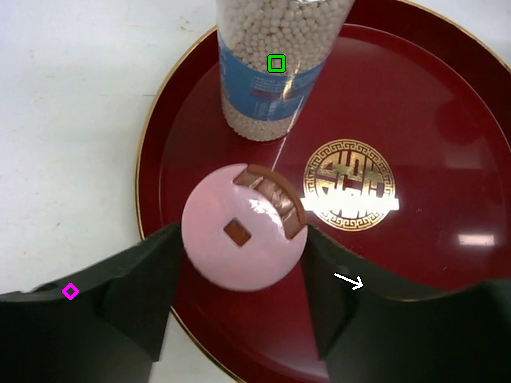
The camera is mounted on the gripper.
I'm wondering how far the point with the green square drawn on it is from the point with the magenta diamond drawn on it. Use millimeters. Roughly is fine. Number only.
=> 117
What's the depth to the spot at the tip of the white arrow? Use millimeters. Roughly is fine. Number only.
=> 73
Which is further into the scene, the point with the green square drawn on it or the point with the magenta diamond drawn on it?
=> point with the green square drawn on it
